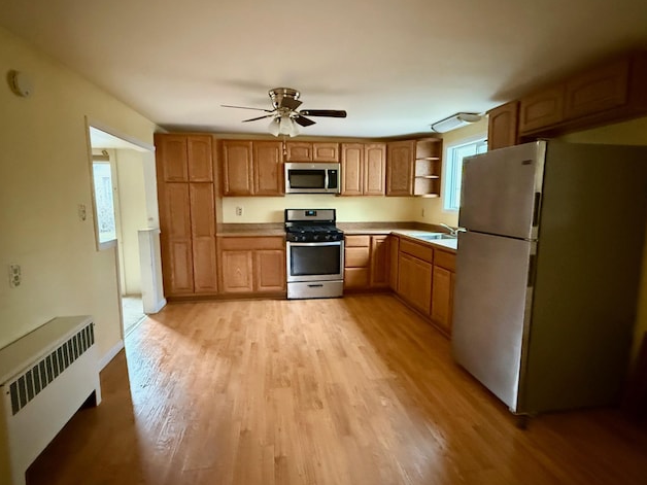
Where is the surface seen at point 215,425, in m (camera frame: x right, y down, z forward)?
(-0.63, 1.07, 1.94)

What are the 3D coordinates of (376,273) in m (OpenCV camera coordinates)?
(0.73, 0.42, 4.52)

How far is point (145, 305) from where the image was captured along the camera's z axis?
12.5 ft

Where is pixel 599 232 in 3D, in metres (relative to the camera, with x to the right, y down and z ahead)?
(1.60, -0.06, 1.92)

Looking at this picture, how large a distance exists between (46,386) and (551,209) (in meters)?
2.79

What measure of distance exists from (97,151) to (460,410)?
4892mm

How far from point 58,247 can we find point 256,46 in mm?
1752

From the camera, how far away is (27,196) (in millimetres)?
1837

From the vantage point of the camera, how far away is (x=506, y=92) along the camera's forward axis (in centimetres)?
262

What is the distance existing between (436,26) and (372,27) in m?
0.31

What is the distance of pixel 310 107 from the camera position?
3.21 metres

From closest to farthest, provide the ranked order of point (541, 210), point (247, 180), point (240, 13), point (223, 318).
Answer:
point (240, 13) → point (541, 210) → point (223, 318) → point (247, 180)

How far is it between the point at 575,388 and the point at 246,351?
238 cm

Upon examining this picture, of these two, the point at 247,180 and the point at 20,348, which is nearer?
the point at 20,348

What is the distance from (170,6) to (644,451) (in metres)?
3.25

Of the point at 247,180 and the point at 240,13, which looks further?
the point at 247,180

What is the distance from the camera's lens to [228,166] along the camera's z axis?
168 inches

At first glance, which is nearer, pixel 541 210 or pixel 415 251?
pixel 541 210

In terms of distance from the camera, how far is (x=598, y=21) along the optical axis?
154cm

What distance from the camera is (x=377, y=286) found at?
4.57 metres

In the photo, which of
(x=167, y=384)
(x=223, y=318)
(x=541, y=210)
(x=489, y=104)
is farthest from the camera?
(x=223, y=318)

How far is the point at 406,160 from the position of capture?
178 inches

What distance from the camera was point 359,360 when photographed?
8.95 ft
